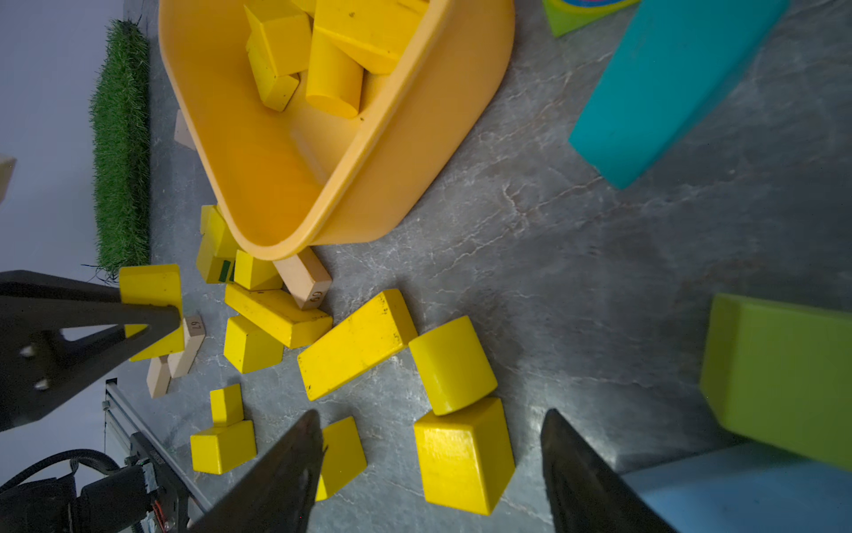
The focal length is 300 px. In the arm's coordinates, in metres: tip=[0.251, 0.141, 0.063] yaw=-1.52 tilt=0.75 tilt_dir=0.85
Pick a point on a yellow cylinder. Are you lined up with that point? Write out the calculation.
Yellow cylinder: at (451, 365)
Where the gripper would land if lowered straight down: (467, 400)
Offset right in the picture ≈ -0.007 m
Offset up in the picture ≈ 0.011 m
Picture right, in the arm's axes = (cos(yaw), sin(yaw)) = (cos(-1.52), sin(-1.52)) = (0.051, -0.999)
Picture up, in the arm's axes = (-sin(yaw), cos(yaw)) = (0.999, 0.051)
Move = offset right × picture right + offset up × picture up = -0.007 × (0.051, -0.999) + 0.011 × (0.999, 0.051) = (0.011, 0.008) m
Target = tip + move = (0.251, 0.141) + (0.011, 0.008) = (0.262, 0.149) m
Length of the move = √(0.011² + 0.008²) = 0.014 m
Lined up (within 0.02 m)? 0.014 < 0.02, so yes
